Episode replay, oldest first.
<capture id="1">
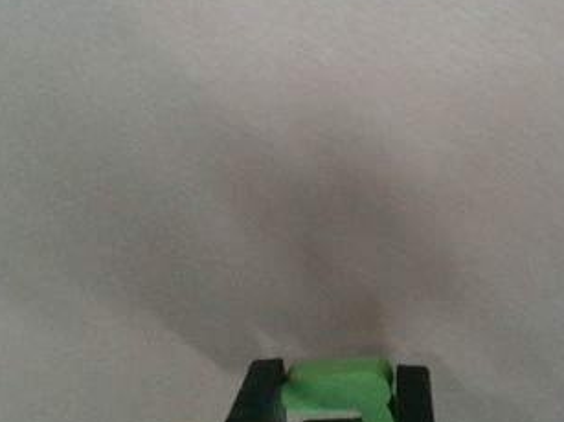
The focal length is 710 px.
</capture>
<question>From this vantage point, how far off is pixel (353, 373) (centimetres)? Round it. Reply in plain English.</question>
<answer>15 cm.</answer>
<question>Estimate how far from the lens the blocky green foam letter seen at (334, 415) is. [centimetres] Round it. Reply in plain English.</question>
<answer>I'd estimate 17 cm.</answer>
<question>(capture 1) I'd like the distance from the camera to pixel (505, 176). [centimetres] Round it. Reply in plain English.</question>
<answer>Around 16 cm.</answer>
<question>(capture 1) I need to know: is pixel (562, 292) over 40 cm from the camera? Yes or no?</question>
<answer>no</answer>
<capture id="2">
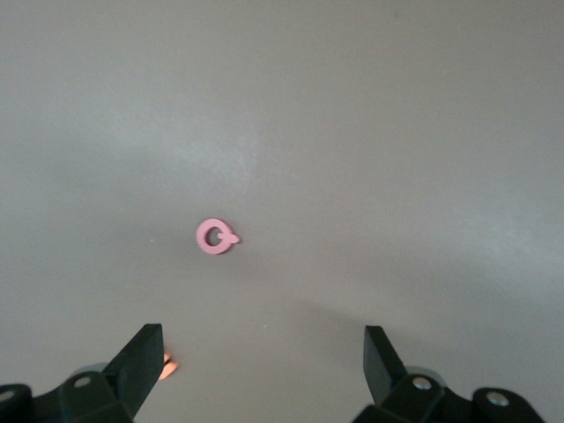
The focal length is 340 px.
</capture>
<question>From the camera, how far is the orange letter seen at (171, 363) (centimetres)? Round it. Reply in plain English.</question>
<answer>Its depth is about 33 cm.</answer>
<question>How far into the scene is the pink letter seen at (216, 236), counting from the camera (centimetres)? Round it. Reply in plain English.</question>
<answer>Around 32 cm.</answer>
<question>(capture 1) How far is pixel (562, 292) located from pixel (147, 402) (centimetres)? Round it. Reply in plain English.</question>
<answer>roughly 11 cm</answer>
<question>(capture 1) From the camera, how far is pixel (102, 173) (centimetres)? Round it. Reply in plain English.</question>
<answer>Maybe 18 cm.</answer>
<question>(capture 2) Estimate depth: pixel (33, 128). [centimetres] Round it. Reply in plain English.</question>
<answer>It's 35 cm away.</answer>
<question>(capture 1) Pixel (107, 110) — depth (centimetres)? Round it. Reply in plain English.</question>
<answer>Approximately 17 cm.</answer>
